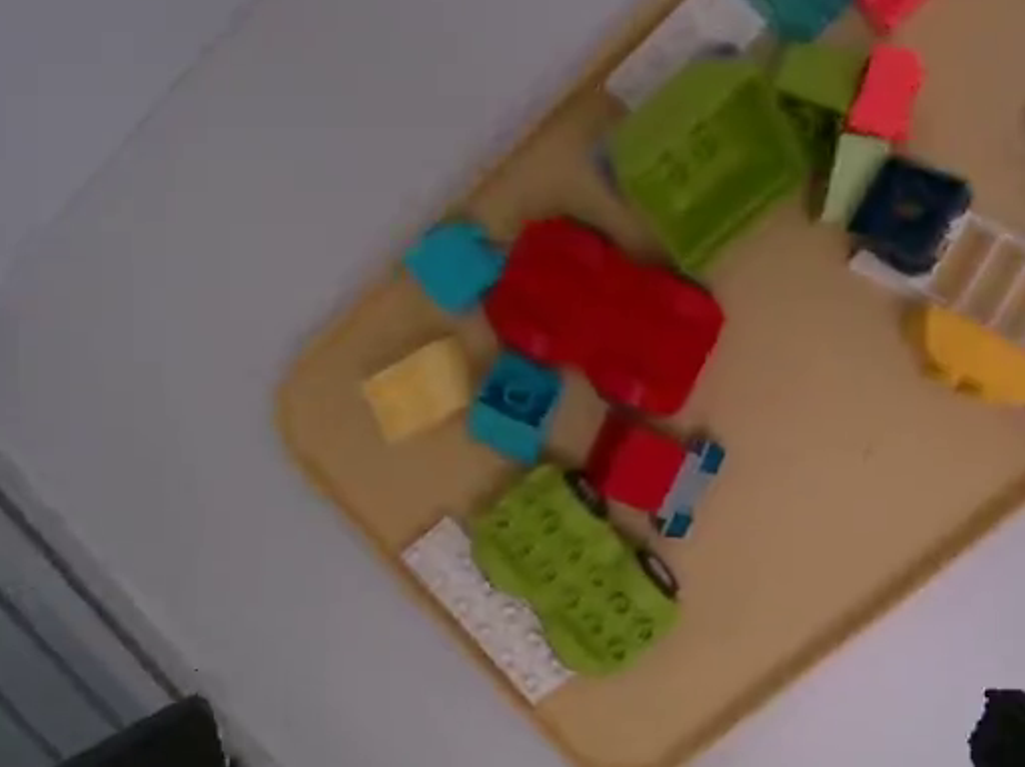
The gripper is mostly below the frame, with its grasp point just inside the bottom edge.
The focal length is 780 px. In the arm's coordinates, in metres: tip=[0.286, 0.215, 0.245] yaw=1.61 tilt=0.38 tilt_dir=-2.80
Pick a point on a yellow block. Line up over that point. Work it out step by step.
Yellow block: pixel (416, 390)
Where the gripper would land: (668, 480)
Error right in the image ≈ -0.113 m
Error up in the image ≈ 0.039 m
Image right, in the arm's axes = (cos(yaw), sin(yaw)) = (cos(1.61), sin(1.61)) = (-0.039, 0.999)
Image up, in the arm's axes = (-sin(yaw), cos(yaw)) = (-0.999, -0.039)
Move = error right · image right + error up · image up = -0.113 · (-0.039, 0.999) + 0.039 · (-0.999, -0.039) = (-0.035, -0.114) m
Target = tip + move = (0.286, 0.215) + (-0.035, -0.114) = (0.251, 0.101) m
Length of the move = √((-0.035)² + (-0.114)²) = 0.119 m
Lined up before the move (within 0.02 m)? 0.119 ≥ 0.02, so no
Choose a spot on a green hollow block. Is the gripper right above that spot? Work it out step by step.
Green hollow block: pixel (706, 158)
Where the gripper would land: (668, 480)
Error right in the image ≈ 0.016 m
Error up in the image ≈ 0.134 m
Image right, in the arm's axes = (cos(yaw), sin(yaw)) = (cos(1.61), sin(1.61)) = (-0.039, 0.999)
Image up, in the arm's axes = (-sin(yaw), cos(yaw)) = (-0.999, -0.039)
Move = error right · image right + error up · image up = 0.016 · (-0.039, 0.999) + 0.134 · (-0.999, -0.039) = (-0.134, 0.011) m
Target = tip + move = (0.286, 0.215) + (-0.134, 0.011) = (0.152, 0.226) m
Length of the move = √((-0.134)² + 0.011²) = 0.134 m
Lined up (within 0.02 m)? 0.134 ≥ 0.02, so no
